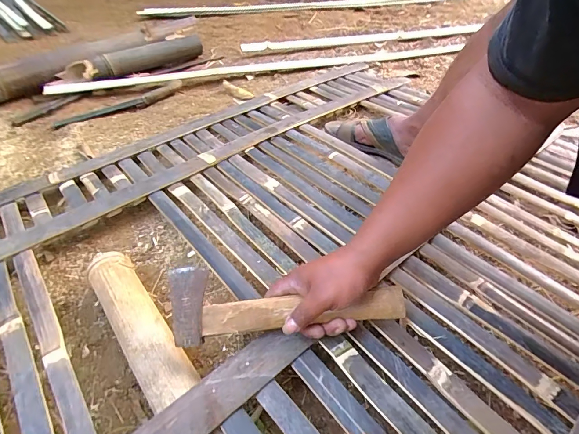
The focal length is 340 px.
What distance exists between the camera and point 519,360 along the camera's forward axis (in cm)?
39.8

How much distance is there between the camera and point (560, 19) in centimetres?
22.5

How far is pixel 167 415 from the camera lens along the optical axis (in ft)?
1.15

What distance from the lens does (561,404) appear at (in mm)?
365

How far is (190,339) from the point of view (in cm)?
38.8

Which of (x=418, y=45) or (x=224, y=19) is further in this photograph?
(x=224, y=19)

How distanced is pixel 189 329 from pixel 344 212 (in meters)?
0.31

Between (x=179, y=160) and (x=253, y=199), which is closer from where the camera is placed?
(x=253, y=199)

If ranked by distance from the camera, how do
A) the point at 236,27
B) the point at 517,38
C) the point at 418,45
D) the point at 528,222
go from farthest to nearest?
the point at 236,27 → the point at 418,45 → the point at 528,222 → the point at 517,38

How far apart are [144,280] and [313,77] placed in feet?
2.63

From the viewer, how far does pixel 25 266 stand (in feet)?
1.67

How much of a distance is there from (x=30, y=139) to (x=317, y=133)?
69.8 cm

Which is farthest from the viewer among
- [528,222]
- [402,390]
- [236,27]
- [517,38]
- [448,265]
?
[236,27]

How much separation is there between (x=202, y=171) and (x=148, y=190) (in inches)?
4.26

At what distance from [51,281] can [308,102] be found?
2.305 feet

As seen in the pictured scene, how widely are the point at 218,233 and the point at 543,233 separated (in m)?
0.53

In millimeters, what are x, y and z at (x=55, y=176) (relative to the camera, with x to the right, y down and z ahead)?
(-453, -79, 660)

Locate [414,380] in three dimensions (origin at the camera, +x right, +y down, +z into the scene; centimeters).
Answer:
(14.2, 18.4, 38.5)

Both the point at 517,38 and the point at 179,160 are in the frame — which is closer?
the point at 517,38

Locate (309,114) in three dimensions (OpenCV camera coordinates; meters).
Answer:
(0.049, -0.252, 0.840)

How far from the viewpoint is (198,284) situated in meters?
0.40

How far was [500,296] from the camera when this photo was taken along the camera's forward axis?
18.18 inches

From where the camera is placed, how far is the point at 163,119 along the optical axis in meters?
0.88
